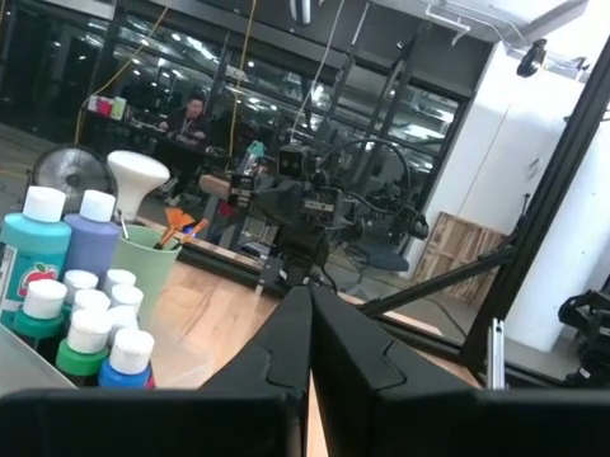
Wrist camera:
Operator: depth from camera for the surface at <170, 38>
Robot: 428 cm
Operator: How far from the surface at <188, 29> is the surface at <170, 38>?
Robot: 21 cm
Operator: Estimate how far from the lens the surface at <24, 174> is.
Robot: 370 cm
